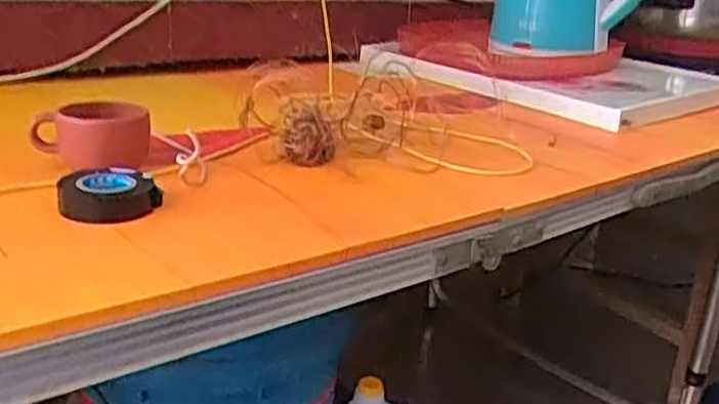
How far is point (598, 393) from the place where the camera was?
46.15 inches

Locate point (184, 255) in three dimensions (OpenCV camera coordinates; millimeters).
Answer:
(-102, 31, 429)

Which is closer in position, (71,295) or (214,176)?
(71,295)

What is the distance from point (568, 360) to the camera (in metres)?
1.52

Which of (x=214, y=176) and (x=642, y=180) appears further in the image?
(x=642, y=180)

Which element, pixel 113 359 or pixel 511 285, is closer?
pixel 113 359

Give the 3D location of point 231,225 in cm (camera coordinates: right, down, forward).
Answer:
(-8.3, 1.5, 47.9)

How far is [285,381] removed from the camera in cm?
70.4

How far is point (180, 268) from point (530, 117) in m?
0.49

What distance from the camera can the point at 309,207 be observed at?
524mm

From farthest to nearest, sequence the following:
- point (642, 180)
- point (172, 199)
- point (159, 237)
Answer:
point (642, 180) > point (172, 199) > point (159, 237)

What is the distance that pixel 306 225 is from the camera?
49.3 centimetres

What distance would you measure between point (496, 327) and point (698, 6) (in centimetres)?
66.4

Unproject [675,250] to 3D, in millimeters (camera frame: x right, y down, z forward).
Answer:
(631, 97, 1469)

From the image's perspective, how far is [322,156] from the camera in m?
0.61

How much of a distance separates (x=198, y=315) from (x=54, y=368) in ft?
0.24

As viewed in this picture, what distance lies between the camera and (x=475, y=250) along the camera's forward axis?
532 millimetres

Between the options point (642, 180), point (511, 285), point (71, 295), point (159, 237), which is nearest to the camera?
point (71, 295)

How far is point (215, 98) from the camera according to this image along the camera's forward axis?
654 mm

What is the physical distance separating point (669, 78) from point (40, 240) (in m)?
0.78

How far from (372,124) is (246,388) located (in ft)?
0.89

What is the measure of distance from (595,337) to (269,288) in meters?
1.19

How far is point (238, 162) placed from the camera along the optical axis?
581 mm
